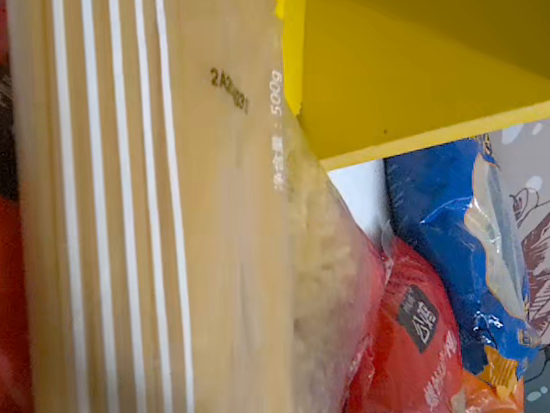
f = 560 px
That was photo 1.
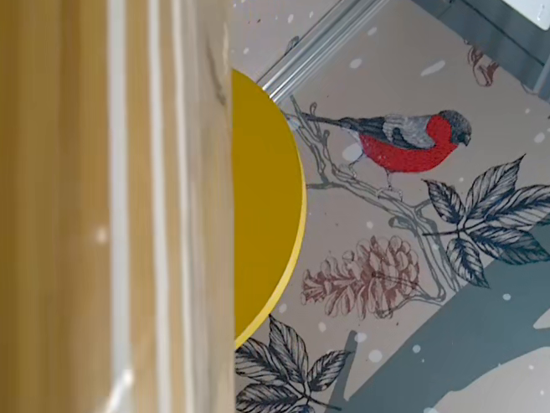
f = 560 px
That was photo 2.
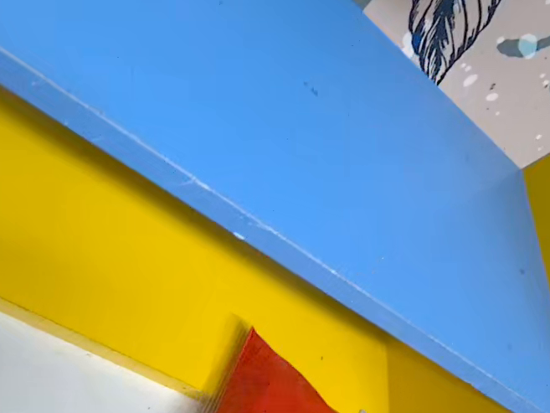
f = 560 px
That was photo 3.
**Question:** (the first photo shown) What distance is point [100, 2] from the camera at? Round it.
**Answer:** 12 centimetres, roughly.

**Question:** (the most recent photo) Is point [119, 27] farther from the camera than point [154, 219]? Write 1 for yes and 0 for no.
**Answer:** 0

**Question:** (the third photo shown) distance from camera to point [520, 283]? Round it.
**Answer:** 36 centimetres or so.

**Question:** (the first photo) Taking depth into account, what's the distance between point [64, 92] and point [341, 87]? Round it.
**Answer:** About 20 centimetres apart.

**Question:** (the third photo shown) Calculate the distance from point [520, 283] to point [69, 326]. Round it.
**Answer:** It's about 27 centimetres.

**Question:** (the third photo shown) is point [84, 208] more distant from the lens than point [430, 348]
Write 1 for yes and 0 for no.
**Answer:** 1

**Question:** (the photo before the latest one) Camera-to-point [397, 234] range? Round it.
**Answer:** Roughly 83 centimetres.

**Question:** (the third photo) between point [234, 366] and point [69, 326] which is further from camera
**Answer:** Farther: point [234, 366]

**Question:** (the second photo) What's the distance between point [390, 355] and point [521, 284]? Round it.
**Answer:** It's about 19 centimetres.

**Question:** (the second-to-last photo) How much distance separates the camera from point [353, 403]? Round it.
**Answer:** I'd say 77 centimetres.

